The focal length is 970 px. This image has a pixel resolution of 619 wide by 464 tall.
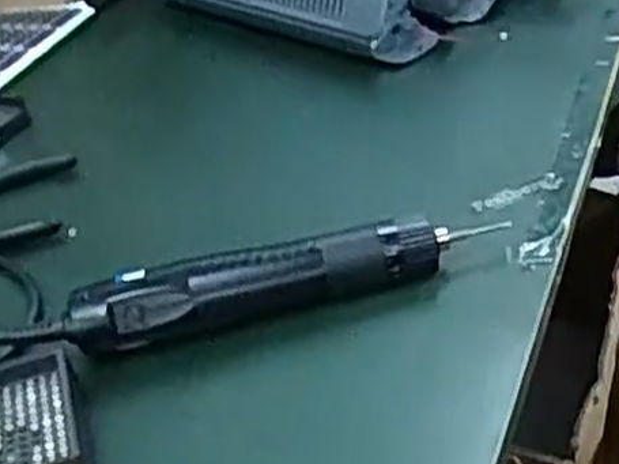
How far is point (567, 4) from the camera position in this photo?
0.828 metres

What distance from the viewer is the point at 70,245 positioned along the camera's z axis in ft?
1.994

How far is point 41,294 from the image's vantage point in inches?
23.06

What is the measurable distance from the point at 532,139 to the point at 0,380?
44.6 cm

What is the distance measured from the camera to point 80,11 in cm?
92.5

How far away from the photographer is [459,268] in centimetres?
52.6

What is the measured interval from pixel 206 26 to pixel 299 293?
1.425 feet

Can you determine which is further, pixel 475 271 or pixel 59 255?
pixel 59 255

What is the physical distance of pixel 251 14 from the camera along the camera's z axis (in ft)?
2.720

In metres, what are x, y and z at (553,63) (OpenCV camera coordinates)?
(0.181, -0.125, 0.716)

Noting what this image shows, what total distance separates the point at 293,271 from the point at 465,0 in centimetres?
38.1

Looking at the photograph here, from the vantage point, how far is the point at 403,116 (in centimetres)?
79.2

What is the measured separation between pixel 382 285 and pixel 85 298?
0.154 meters

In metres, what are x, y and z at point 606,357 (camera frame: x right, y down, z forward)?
(0.236, 0.099, 0.748)

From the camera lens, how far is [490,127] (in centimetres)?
77.6

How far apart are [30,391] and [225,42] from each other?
1.492 feet

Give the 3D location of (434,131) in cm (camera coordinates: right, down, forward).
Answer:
(10.4, -8.3, 80.0)

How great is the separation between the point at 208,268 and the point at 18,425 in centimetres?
12.2

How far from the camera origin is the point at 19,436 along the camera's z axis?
46.1 centimetres
